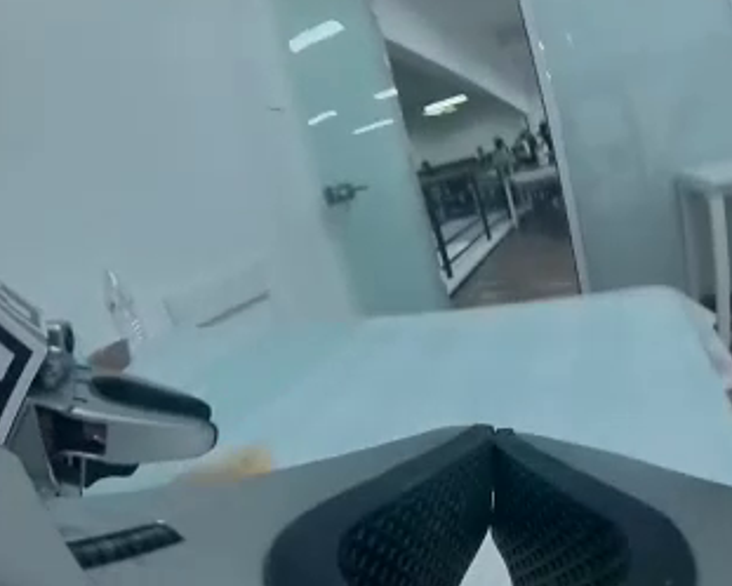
Q1. What is the distance between the camera and the point at column 177, row 349?
A1. 0.8m.

Q2. The point at column 276, row 274 is how far from the camera?
A2. 1.3m.

Q3. ok so the point at column 264, row 309 and the point at column 295, row 443, which one is further away from the camera in this shot
A3. The point at column 264, row 309.

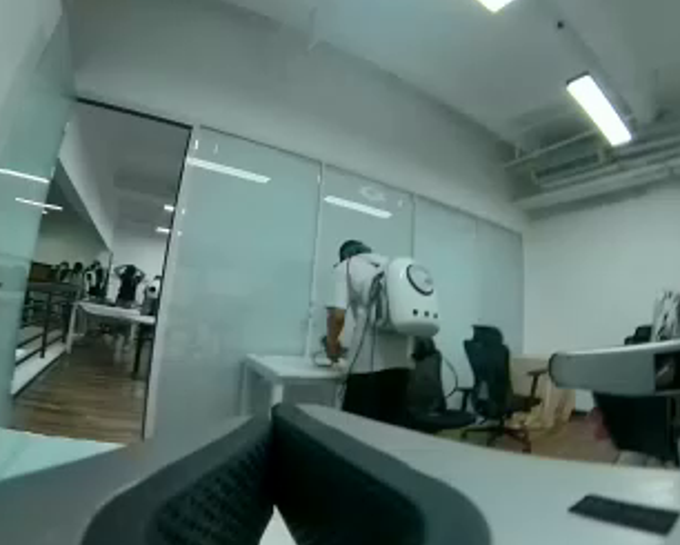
Q4. What is the distance between the camera and the point at column 356, row 134?
A4. 2.8m.

Q5. The point at column 430, row 145 is how far from the camera?
A5. 3.4m.

Q6. ok so the point at column 394, row 323 and the point at column 134, row 134, which one is further away from the camera in this shot
A6. The point at column 134, row 134.

